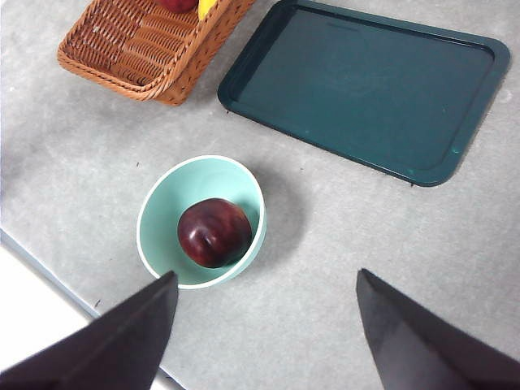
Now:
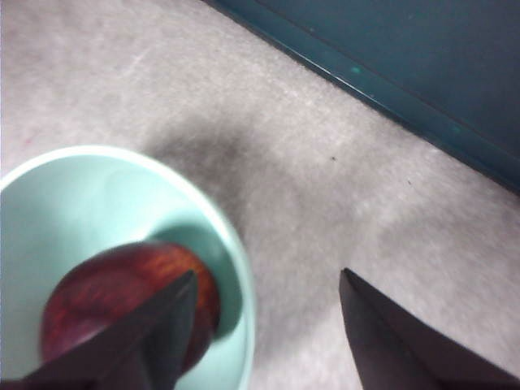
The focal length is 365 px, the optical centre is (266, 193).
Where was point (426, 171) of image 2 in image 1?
[342, 167]
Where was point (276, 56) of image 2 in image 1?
[274, 132]
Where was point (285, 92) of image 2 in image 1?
[278, 145]
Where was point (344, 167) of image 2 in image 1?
[306, 171]
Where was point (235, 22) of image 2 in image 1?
[256, 122]
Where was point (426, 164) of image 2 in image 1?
[341, 165]
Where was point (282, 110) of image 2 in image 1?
[277, 153]
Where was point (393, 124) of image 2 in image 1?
[325, 151]
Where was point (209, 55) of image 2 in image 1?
[245, 136]
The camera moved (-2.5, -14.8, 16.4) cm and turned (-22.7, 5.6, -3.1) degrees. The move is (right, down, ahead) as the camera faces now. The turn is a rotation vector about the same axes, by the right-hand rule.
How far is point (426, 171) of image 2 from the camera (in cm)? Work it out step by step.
Same point in image 1: (342, 167)
Lens distortion: small
Without the rotation = (342, 167) rotated by (22.7, -5.6, 3.1) degrees = (317, 14)
Disparity in y = 14 - 171 = -157 px
Pixels from centre = 14 - 193 = -179 px
Depth = (focal length × move down - pixels from centre × move ahead) / disparity = (365 × (-14.8) - (-179) × 16.4) / (-157) = (-5402 - (-2935.6)) / (-157) = -2466.4 / (-157) = 15.7 cm
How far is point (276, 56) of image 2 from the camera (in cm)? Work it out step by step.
Same point in image 1: (274, 132)
Lens distortion: small
Without the rotation = (274, 132) rotated by (22.7, -5.6, 3.1) degrees = (244, -38)
Disparity in y = -38 - 56 = -94 px
Pixels from centre = -38 - 193 = -231 px
Depth = (focal length × move down - pixels from centre × move ahead) / disparity = (365 × (-14.8) - (-231) × 16.4) / (-94) = (-5402 - (-3788.4)) / (-94) = -1613.6 / (-94) = 17.2 cm
